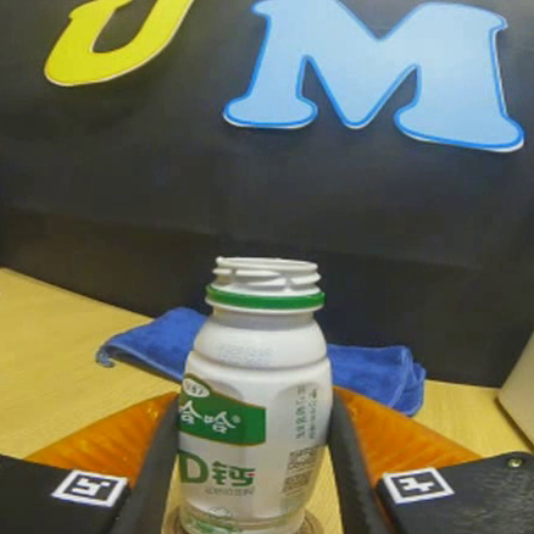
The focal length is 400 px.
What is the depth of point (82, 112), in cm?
58.6
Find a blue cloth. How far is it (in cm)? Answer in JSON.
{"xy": [354, 361], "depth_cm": 43.7}
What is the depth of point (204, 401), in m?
0.122
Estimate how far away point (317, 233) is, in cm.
46.3
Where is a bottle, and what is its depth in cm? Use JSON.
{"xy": [256, 398], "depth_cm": 11.6}
